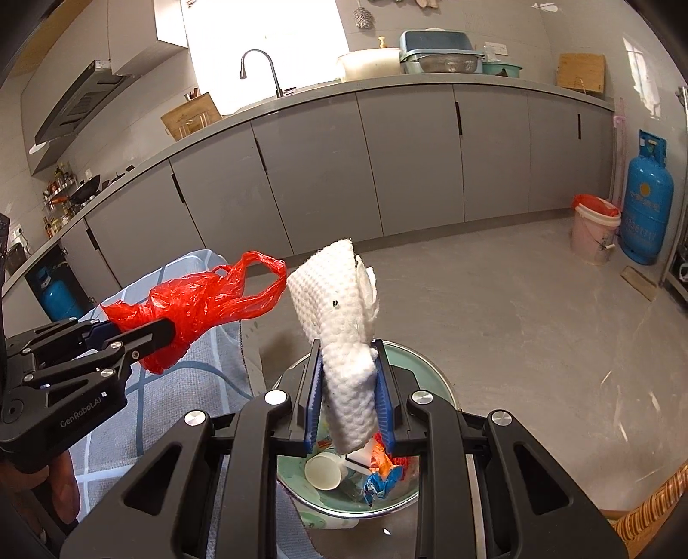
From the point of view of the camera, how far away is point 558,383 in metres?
0.530

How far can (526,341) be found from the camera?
2.234 feet

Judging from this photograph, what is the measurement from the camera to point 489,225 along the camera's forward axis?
1177 mm

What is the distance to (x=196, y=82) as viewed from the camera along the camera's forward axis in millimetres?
1095

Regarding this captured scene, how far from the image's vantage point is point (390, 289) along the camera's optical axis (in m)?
1.028

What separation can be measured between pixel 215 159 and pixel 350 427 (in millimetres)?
1158

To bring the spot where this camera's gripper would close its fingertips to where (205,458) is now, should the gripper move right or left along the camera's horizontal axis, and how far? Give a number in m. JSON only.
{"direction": "left", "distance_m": 0.039}

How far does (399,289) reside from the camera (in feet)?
3.329

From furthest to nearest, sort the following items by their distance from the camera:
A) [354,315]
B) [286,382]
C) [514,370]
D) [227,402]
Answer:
[514,370], [227,402], [354,315], [286,382]

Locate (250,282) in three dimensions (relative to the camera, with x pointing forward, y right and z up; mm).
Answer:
(1278, -474, 2)

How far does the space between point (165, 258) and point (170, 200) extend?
1.131 feet

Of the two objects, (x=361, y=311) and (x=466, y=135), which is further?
(x=466, y=135)

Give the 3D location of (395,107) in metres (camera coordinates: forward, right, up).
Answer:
(0.856, 0.199, 0.680)

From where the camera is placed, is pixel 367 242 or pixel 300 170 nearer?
pixel 300 170

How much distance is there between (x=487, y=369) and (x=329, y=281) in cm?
72.1

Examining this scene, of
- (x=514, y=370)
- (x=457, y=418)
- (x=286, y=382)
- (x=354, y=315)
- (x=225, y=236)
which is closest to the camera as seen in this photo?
(x=457, y=418)

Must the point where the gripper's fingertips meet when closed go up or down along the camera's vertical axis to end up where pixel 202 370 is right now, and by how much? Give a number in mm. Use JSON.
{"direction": "down", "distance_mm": 52}

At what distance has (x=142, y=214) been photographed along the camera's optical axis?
103.5 cm

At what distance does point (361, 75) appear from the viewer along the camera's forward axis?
2.608ft

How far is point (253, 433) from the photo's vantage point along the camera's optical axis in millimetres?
59

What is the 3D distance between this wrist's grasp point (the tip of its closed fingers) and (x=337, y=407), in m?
0.036

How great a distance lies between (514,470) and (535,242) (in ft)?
4.473

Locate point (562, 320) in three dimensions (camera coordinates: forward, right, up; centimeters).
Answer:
(68.5, 75.7, -13.0)

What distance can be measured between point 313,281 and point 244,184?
1061 mm

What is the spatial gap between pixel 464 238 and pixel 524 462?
1.288m

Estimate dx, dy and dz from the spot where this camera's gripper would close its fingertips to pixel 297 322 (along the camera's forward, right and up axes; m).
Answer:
(0.873, -0.183, -0.115)

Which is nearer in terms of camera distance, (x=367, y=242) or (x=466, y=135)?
(x=466, y=135)
